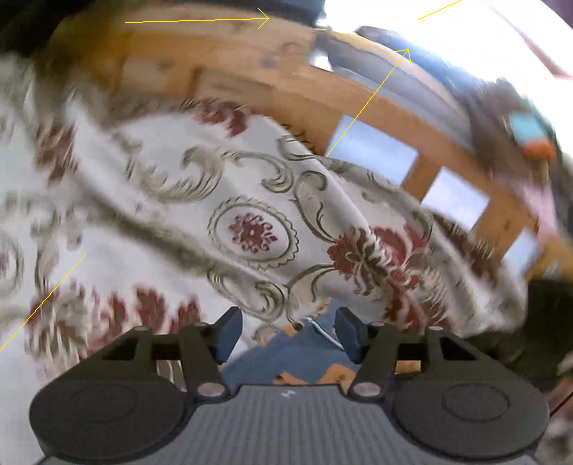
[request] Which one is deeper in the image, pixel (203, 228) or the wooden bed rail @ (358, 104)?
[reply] the wooden bed rail @ (358, 104)
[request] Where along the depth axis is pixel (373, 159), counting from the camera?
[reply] ~41.8 cm
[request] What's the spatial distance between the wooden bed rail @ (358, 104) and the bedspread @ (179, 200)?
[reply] ~30.5 cm
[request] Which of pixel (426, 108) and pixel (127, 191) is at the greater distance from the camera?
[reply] pixel (426, 108)
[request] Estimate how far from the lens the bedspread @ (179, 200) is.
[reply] ~24.3 cm
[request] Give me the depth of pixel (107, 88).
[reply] ~37.9 cm
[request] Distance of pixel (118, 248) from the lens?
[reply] ~20.6 cm
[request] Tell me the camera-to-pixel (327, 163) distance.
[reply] ~36.9 cm
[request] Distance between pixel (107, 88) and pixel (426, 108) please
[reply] ~60.8 cm
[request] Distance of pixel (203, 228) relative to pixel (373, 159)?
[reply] ~31.3 cm
